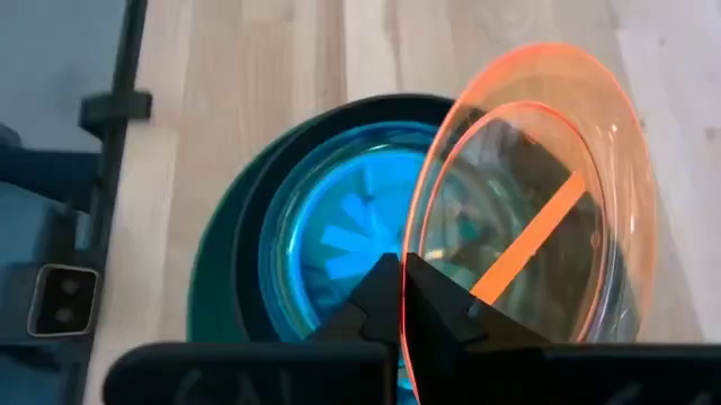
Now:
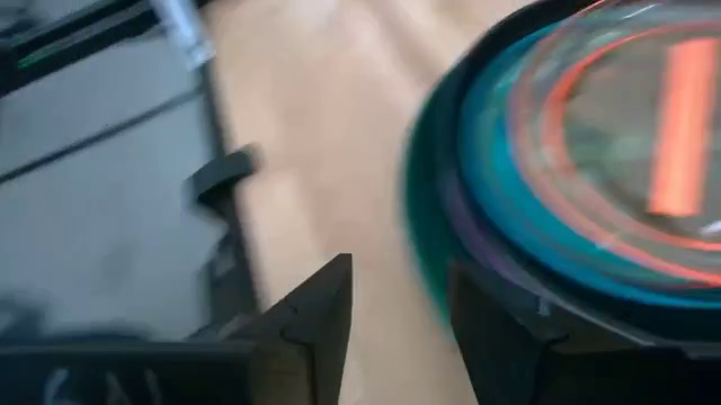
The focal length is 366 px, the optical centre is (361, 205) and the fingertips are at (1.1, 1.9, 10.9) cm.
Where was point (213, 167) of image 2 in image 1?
[107, 99]
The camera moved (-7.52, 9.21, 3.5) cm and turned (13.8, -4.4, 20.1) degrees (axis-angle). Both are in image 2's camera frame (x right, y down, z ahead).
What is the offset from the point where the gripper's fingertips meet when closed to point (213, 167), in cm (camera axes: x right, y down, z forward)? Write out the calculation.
Match in image 1: (107, 99)
Lens distortion: small
With the camera's turn undone = (107, 99) rotated by (-13.8, 4.4, -20.1) degrees = (144, 273)
Disparity in y = 273 - 167 = 106 px
Pixels from centre = 273 - 205 = 68 px
Depth = (focal length × move down - pixels from centre × move ahead) / disparity = (366 × 9.21 - 68 × 3.5) / 106 = (3370.86 - 238) / 106 = 3132.86 / 106 = 29.6 cm
Right of the camera = (x - centre x) × depth / focal length = (213 - 361) × 29.6 / 366 = -12.0 cm
Down from the camera = (y - centre y) × depth / focal length = (167 - 205) × 29.6 / 366 = -3.1 cm
Offset = (right, down, depth) - fingertips = (-12.0, -3.1, 29.6) - (1.1, 1.9, 10.9) = (-13.1, -5.0, 18.7) cm
Is that point where the fingertips would close? no
